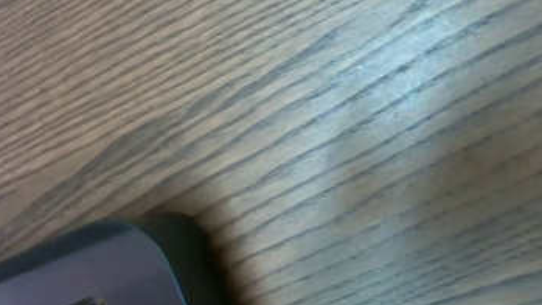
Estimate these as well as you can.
1. Depth of pixel [125, 248] from the viewer (inches)?
9.8 inches.
2. Tell me how far into the scene pixel [503, 240] sits, measured from the camera. In inches, please.
7.6 inches.
3. Pixel [496, 136] — depth (inches)?
7.4 inches.
